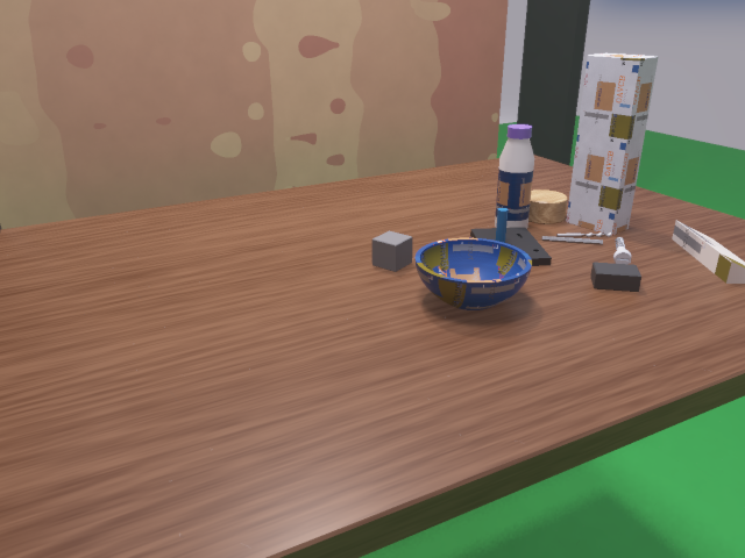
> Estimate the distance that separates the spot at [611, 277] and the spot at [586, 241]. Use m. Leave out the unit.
0.135
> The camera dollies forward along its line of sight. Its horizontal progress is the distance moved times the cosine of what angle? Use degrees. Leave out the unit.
25
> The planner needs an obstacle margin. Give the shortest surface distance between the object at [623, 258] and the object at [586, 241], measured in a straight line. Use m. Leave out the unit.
0.015
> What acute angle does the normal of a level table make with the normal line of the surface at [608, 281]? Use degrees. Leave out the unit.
90
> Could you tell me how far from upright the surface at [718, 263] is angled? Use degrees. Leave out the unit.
0
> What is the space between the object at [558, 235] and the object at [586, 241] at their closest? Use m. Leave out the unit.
0.010
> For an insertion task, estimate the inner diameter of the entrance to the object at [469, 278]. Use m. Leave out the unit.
0.106
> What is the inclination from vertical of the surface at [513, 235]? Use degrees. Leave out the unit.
89
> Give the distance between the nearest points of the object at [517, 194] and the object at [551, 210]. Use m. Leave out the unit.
0.010
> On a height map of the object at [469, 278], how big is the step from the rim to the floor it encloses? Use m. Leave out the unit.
0.039
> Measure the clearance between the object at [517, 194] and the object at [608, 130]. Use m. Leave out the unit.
0.057
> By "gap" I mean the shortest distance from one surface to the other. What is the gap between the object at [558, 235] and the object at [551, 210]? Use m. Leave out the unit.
0.046
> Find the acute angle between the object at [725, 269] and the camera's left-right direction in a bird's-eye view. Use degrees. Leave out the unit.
89
